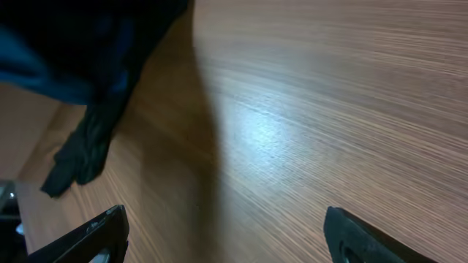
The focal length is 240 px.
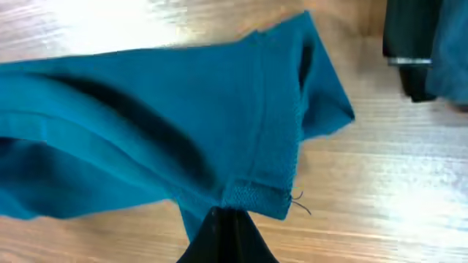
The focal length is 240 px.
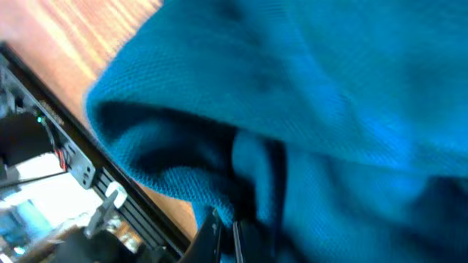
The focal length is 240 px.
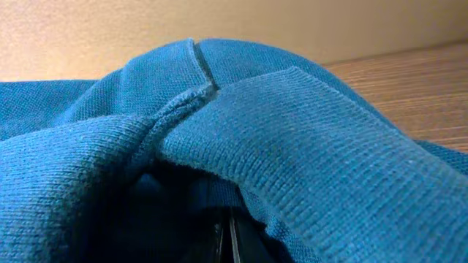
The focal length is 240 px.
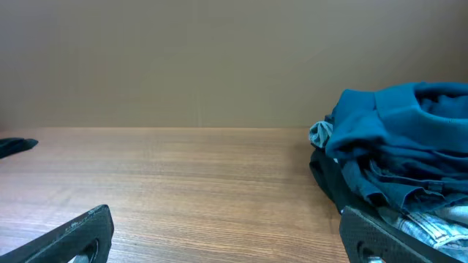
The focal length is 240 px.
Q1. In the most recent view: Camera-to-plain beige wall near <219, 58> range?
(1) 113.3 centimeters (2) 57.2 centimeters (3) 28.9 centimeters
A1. 2

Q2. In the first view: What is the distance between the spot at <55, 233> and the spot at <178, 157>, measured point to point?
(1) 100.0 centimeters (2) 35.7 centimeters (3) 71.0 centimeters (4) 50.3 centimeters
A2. 2

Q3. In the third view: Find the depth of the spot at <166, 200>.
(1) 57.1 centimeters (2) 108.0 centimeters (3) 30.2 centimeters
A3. 3

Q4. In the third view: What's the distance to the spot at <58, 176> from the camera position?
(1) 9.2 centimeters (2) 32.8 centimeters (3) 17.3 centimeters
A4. 2

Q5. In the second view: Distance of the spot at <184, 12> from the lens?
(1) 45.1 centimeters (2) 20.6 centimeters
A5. 2

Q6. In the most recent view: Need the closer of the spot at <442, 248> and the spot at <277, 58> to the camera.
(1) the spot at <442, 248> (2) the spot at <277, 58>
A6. 1

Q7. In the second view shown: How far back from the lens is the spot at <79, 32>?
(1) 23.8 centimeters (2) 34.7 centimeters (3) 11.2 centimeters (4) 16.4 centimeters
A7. 1

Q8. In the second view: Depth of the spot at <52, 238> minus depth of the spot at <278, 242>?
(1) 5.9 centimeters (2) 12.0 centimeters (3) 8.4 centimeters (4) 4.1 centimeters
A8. 2

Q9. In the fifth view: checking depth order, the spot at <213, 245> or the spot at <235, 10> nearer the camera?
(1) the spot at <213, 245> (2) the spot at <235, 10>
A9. 1

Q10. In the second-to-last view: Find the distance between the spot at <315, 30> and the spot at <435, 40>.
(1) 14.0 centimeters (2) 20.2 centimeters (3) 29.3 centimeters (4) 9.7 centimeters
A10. 1

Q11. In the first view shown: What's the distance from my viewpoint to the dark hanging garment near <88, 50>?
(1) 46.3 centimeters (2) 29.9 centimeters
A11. 1

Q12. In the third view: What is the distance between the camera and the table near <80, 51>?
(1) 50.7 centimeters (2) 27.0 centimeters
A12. 2

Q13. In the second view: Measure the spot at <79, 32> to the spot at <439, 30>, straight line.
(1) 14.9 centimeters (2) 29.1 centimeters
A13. 2

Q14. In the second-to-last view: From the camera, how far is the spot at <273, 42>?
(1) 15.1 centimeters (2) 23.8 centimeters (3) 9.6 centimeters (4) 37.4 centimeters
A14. 2

